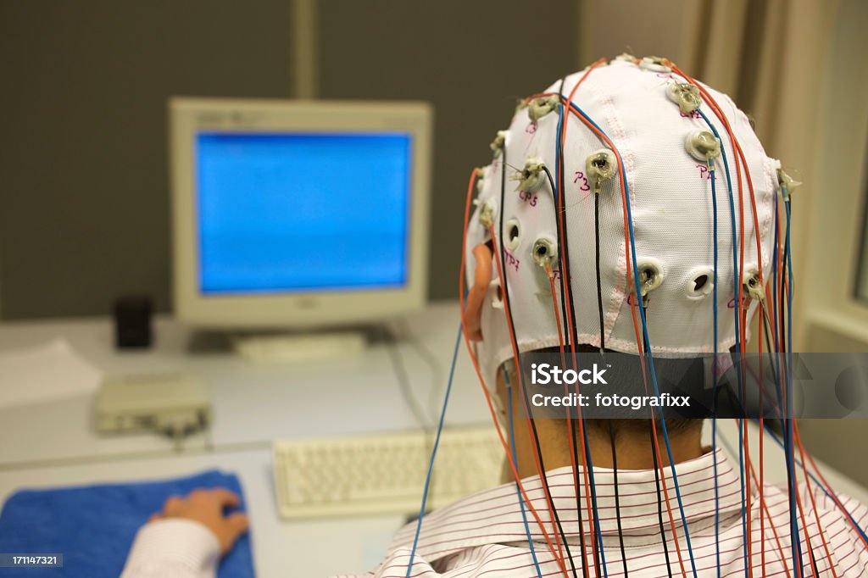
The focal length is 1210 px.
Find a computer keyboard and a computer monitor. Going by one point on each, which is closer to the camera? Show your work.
Computer keyboard: at (383, 472), depth ~ 135.8 cm
Computer monitor: at (299, 212), depth ~ 173.0 cm
Depths: 135.8 < 173.0
Closer to the camera: computer keyboard
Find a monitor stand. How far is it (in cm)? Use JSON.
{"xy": [297, 347], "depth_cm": 178.5}
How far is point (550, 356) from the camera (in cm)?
99.2
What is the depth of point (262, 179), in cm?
170.2
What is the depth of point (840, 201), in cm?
140.7
